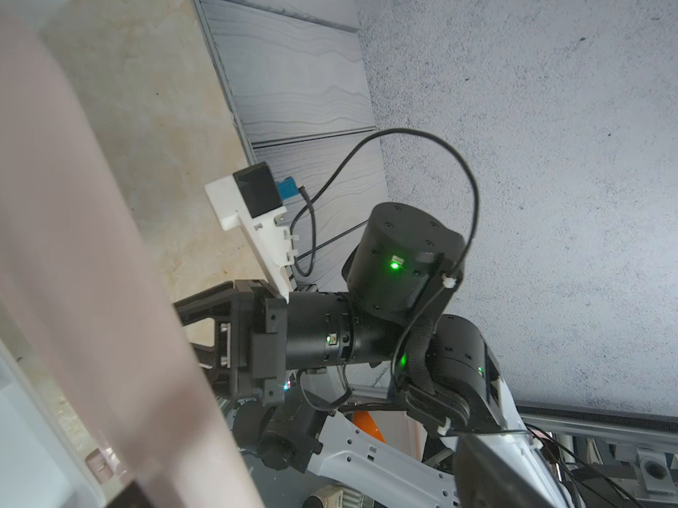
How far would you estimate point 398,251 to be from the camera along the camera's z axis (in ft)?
0.662

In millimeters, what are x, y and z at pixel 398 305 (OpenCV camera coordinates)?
(43, 36, 223)

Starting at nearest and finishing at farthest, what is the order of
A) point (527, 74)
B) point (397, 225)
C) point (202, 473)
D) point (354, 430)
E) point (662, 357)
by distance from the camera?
point (202, 473) → point (397, 225) → point (354, 430) → point (527, 74) → point (662, 357)

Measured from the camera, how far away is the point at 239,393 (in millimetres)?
187

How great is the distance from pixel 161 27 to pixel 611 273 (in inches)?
27.99

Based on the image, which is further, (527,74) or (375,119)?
(375,119)

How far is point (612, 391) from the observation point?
0.543 meters

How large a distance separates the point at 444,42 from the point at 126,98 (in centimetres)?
43.0

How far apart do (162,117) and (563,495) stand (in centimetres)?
57.8

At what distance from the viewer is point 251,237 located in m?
0.197

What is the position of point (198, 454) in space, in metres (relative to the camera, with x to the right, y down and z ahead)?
(-0.040, 0.054, 0.080)

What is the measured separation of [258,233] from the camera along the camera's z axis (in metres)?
0.200

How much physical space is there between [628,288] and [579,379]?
0.180 meters

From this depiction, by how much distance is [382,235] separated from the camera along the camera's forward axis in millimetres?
202

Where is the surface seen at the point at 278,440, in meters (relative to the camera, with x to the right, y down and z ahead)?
(-0.075, 0.216, 0.354)

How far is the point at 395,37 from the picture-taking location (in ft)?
1.556

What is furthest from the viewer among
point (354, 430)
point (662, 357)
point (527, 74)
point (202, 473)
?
point (662, 357)

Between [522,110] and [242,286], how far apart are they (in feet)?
1.529

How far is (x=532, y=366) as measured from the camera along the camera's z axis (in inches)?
23.27

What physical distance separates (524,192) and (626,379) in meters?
0.343

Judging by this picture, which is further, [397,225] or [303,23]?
[303,23]

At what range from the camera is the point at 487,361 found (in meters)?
0.264

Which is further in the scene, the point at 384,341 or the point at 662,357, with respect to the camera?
the point at 662,357
